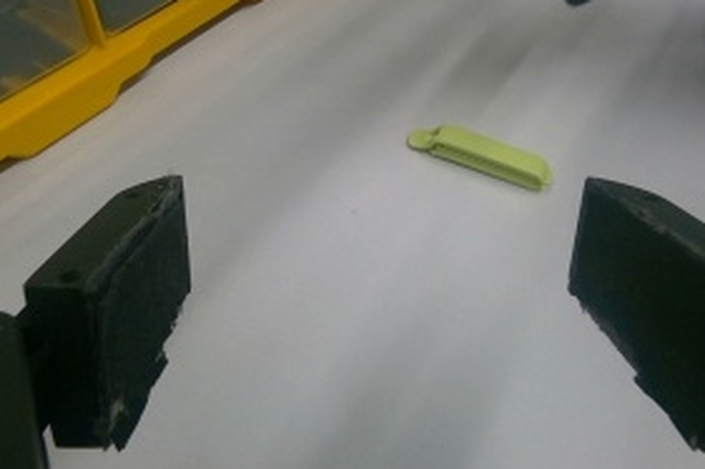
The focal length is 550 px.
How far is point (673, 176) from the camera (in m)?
0.26
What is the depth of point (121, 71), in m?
0.28
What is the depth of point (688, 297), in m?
0.07
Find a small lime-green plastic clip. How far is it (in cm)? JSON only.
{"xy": [450, 144], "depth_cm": 25.2}
